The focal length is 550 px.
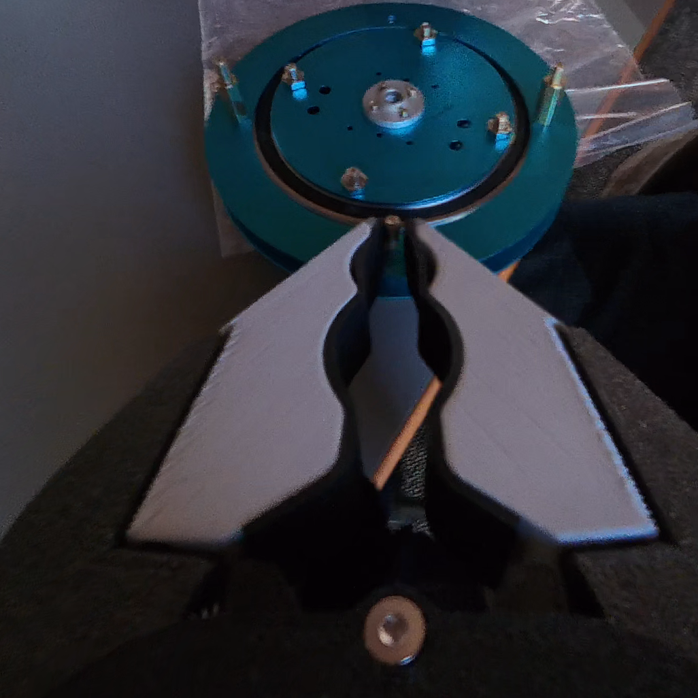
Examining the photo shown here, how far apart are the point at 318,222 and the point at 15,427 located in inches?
4.05

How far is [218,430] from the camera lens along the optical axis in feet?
0.265

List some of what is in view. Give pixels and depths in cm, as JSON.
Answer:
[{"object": "small brass standoff", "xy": [392, 225], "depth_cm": 13.9}, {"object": "silver hub", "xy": [391, 105], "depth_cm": 16.6}, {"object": "inner disc", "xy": [350, 131], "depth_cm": 16.7}]

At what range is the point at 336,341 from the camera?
9.6 centimetres

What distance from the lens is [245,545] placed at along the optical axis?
68mm

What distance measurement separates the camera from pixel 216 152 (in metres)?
0.170

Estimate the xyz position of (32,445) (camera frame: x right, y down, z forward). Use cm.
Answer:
(-8.7, 2.5, 16.7)

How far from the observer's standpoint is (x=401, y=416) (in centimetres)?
16.0

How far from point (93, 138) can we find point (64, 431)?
0.113m

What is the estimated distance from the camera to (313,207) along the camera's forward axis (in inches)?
6.28

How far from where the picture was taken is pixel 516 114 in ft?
0.543

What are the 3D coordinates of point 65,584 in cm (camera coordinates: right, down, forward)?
(-3.0, 2.4, 6.6)

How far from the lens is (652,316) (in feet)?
1.053
